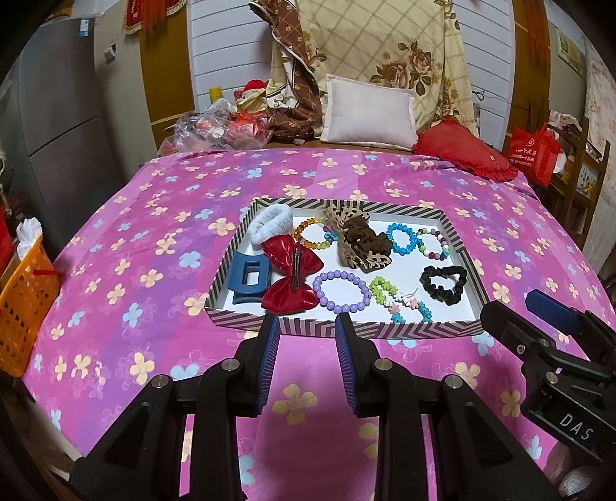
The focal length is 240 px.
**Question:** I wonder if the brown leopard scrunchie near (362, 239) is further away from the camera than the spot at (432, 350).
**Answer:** Yes.

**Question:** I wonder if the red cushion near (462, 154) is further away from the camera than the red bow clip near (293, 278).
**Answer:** Yes.

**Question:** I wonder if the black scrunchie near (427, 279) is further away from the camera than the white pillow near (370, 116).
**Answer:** No.

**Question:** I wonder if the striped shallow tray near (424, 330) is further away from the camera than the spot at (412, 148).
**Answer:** No.

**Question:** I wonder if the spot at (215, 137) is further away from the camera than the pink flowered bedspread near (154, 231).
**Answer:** Yes.

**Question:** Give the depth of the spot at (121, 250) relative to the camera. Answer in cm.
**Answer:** 36.1 cm.

